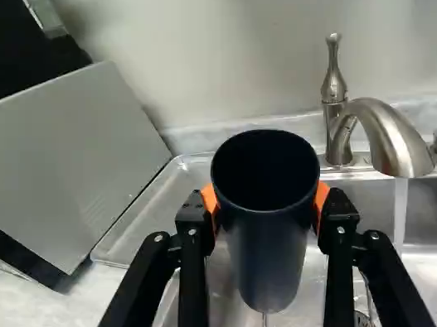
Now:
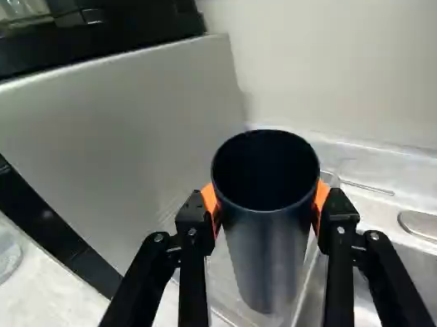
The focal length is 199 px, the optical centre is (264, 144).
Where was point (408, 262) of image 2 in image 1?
hidden
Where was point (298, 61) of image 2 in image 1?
[181, 70]
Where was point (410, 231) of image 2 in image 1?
hidden
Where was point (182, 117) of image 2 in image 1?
[83, 134]
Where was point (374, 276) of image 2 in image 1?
on the gripper
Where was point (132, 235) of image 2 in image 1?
[59, 233]
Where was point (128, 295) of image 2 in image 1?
on the gripper
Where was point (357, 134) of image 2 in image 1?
[246, 114]
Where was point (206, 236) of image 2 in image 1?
on the gripper
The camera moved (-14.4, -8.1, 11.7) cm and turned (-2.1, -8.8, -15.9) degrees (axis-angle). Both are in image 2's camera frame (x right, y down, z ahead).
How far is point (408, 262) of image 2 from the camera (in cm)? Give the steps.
Same point in image 1: hidden, so can't triangulate
Depth by eye ≈ 33.6 cm
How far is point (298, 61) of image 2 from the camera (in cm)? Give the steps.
Same point in image 1: (181, 70)
Lens distortion: small
Corrected for the turn = (181, 70) rotated by (2.1, 8.8, 15.9) degrees = (237, 50)
Parallax in x = 237 - 298 = -61 px
Pixels from centre = 237 - 264 = -27 px
Depth = (focal length · move right - pixels from centre · move ahead) / parallax = (199 · (-14.4) - (-27) · 11.7) / (-61) = (-2865.6 - (-315.9)) / (-61) = -2549.7 / (-61) = 41.8 cm
